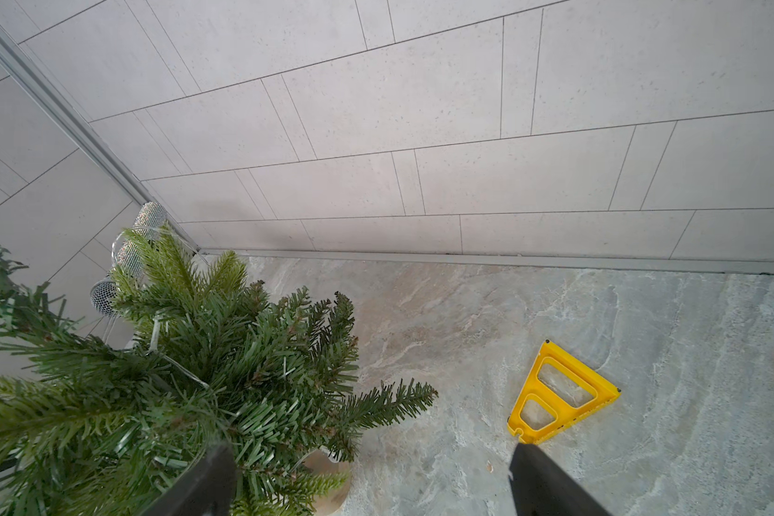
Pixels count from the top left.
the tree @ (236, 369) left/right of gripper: Left
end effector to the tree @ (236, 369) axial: 10 cm
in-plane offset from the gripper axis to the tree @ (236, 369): 10 cm left, 6 cm down
